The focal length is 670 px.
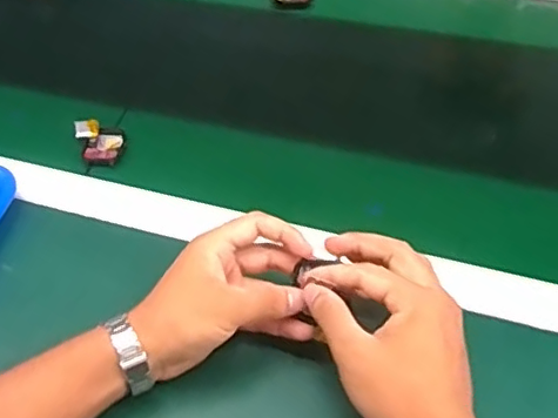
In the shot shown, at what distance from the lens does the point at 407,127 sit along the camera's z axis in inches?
47.61

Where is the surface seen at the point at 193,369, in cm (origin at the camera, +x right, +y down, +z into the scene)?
(-6.1, 10.8, 46.3)

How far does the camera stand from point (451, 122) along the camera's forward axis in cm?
120.3

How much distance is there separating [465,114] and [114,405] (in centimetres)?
91.3

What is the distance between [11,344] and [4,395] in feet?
0.320

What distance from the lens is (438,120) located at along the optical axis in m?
1.202

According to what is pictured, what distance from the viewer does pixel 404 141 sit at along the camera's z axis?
122.2 centimetres

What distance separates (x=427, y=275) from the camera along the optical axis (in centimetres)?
43.6

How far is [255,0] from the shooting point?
31.07 inches

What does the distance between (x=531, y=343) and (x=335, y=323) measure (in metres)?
0.161

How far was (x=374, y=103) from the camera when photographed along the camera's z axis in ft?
3.892

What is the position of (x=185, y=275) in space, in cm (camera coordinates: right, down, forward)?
(-6.3, 4.3, 43.7)

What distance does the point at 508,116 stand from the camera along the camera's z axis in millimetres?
1186

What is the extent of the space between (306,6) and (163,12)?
0.174m

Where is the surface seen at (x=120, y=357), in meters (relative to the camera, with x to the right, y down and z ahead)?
(-0.100, 0.092, 0.416)

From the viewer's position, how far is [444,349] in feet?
1.313

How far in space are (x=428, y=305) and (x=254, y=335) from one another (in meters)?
0.134

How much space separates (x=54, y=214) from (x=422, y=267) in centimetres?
29.9
